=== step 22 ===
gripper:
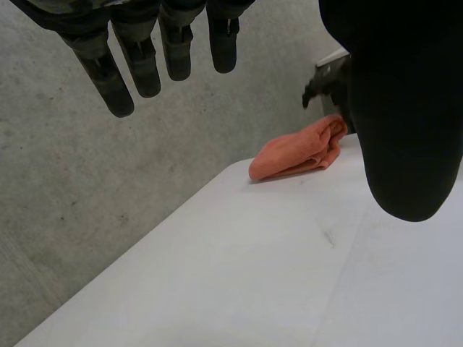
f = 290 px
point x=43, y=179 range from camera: 0.60 metres
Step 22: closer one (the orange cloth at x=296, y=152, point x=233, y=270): point x=233, y=270
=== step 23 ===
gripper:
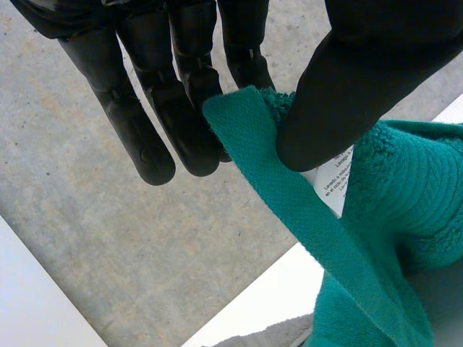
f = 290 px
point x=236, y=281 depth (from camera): 0.63 metres
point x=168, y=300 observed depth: 0.61 metres
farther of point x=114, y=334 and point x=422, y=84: point x=422, y=84
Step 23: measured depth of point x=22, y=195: 0.60 metres
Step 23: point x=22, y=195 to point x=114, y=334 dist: 0.36 metres
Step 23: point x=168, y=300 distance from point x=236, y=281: 0.15 metres
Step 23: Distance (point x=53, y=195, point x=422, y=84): 0.92 metres
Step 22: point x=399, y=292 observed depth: 0.27 metres
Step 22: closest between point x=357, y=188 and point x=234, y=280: point x=234, y=280
